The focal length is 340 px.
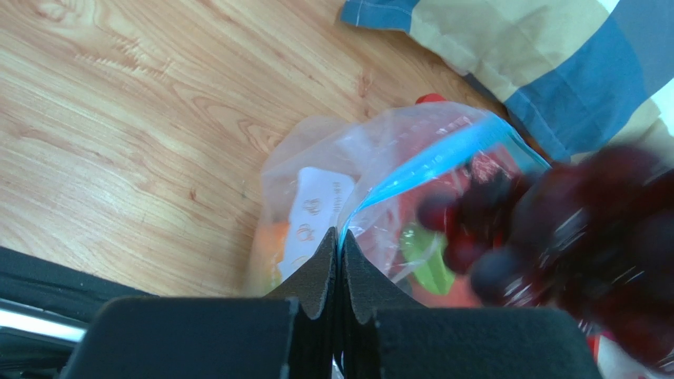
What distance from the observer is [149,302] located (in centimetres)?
3.4

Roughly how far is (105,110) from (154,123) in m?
0.035

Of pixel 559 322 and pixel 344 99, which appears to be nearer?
pixel 559 322

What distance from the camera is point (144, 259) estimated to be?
0.282 metres

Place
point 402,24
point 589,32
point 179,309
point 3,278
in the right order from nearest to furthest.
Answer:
point 179,309, point 3,278, point 402,24, point 589,32

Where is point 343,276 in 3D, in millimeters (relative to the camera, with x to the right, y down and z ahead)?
(0, 23, 96)

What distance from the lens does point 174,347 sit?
1.21 inches

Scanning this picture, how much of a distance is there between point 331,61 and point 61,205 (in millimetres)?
278

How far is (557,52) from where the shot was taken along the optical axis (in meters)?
0.395

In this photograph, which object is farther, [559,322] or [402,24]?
[402,24]

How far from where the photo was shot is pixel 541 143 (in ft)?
1.608

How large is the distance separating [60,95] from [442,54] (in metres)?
0.367

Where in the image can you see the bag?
[316,197]

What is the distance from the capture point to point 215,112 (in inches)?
12.28

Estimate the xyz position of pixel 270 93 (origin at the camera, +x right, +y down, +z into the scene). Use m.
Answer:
(-0.070, -0.098, 0.338)

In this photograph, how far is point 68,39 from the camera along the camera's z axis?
258mm

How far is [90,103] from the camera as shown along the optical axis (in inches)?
10.42

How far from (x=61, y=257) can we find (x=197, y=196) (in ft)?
0.350
